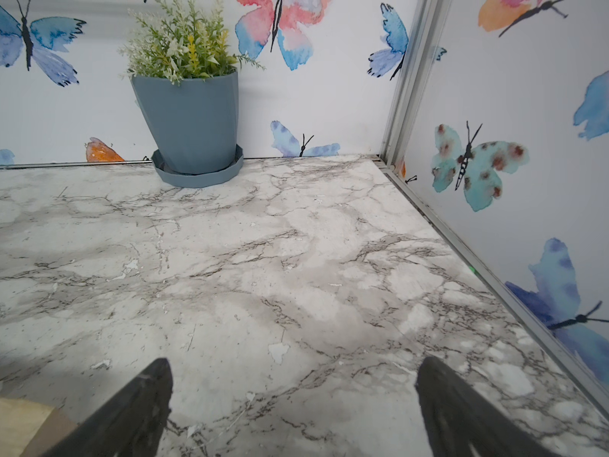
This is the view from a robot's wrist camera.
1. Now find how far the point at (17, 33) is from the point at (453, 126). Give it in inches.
Just about 24.0 inches.
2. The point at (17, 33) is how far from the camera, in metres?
Depth: 0.311 metres.
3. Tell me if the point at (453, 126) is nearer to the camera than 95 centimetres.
Yep.
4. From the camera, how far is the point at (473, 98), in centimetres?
The point at (473, 98) sits about 36.0 centimetres away.
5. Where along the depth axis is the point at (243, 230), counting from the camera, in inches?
Roughly 11.4 inches from the viewpoint.
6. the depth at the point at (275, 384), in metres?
It's about 0.177 metres away.
